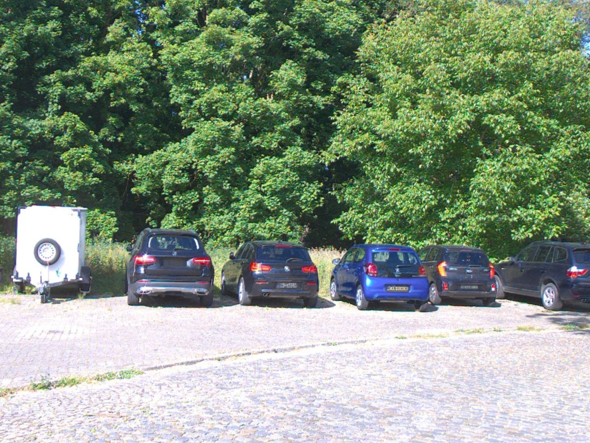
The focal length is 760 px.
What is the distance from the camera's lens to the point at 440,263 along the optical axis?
17.5 meters

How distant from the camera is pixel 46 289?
16043 mm

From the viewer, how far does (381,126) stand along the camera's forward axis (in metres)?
26.4

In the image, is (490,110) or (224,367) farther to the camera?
(490,110)

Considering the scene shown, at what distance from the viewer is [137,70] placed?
96.1 ft

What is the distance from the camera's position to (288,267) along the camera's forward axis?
1675 centimetres

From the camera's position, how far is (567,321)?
55.6 feet

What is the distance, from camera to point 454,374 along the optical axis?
29.9ft

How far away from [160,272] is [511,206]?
48.3 ft

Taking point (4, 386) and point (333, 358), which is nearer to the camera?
point (4, 386)

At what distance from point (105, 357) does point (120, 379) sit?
134 centimetres

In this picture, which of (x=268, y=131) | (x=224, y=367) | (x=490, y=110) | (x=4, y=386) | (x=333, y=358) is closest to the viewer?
(x=4, y=386)

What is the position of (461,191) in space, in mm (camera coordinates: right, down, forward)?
(6047, -1047, 28241)

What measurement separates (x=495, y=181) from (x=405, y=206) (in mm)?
3639

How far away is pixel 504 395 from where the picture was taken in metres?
7.97

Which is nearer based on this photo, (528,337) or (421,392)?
(421,392)

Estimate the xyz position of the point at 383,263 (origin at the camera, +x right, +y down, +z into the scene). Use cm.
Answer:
(200, 90, 1736)

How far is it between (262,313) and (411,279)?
12.3ft

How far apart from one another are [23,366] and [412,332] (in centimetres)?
708

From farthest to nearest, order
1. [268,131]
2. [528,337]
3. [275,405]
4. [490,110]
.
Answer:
[268,131], [490,110], [528,337], [275,405]

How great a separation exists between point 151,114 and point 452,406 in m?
25.4

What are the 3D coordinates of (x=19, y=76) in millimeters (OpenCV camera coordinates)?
(-11152, -5603, 30227)

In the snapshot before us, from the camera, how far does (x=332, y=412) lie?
270 inches
